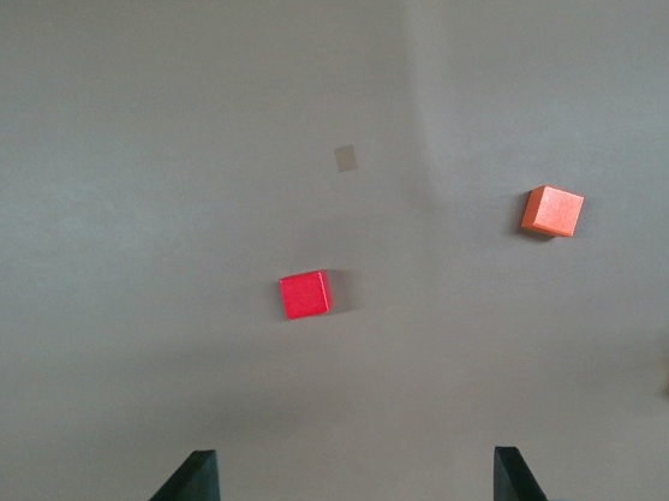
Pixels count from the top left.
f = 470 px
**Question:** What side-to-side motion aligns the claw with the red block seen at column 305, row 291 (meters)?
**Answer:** 0.086 m left.

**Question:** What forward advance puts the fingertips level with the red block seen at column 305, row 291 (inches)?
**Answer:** That'd be 14.9 in.

